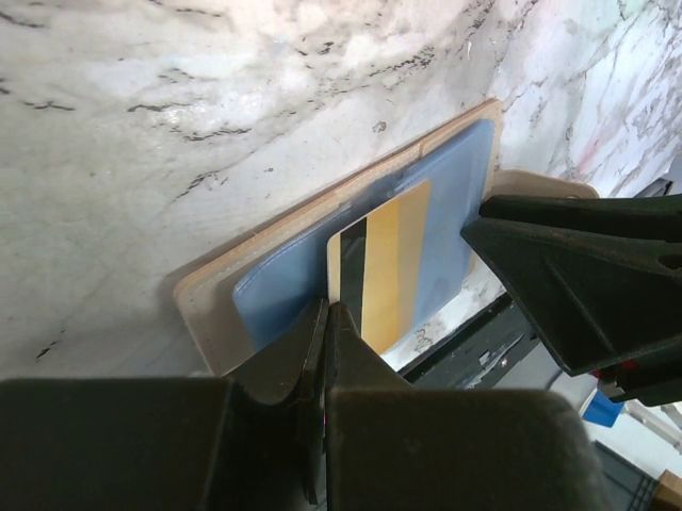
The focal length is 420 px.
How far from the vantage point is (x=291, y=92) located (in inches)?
4.36

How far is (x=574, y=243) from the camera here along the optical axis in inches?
6.58

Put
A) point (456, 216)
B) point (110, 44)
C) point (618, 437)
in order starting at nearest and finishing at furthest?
1. point (110, 44)
2. point (456, 216)
3. point (618, 437)

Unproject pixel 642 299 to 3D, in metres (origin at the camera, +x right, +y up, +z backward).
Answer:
(0.114, -0.015, -0.158)

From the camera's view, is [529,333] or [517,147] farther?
[529,333]

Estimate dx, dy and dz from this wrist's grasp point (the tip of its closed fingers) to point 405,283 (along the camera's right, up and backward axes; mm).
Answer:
(34, 9, -35)

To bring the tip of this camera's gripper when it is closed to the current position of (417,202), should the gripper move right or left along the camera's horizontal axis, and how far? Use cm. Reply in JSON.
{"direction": "right", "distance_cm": 3.5}

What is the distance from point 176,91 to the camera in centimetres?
9.1

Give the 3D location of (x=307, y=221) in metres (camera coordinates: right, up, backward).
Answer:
(-0.012, 0.012, -0.133)

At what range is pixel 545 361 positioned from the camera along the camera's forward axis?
611 millimetres

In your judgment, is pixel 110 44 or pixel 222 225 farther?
pixel 222 225

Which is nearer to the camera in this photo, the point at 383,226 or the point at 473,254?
the point at 383,226

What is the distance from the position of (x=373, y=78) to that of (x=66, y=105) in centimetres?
8.4

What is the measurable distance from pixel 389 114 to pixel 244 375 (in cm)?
10.0

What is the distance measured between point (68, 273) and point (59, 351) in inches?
0.84

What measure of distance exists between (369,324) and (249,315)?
0.062 meters

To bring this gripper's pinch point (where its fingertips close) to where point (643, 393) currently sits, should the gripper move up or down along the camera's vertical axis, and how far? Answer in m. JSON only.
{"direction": "down", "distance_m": 0.036}

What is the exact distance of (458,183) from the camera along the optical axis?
0.600 feet

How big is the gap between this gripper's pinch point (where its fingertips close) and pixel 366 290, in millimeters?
21

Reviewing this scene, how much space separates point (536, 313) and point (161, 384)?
186 mm

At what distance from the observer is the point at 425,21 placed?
5.25 inches

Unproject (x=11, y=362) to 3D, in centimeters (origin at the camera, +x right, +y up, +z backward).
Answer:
(-7.4, -2.3, -9.2)

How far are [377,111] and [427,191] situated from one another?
0.043 meters

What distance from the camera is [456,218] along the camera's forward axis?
196 mm

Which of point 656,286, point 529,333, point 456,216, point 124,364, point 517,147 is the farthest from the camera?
point 529,333

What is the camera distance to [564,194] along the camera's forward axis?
0.688ft

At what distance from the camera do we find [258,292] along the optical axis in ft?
0.419
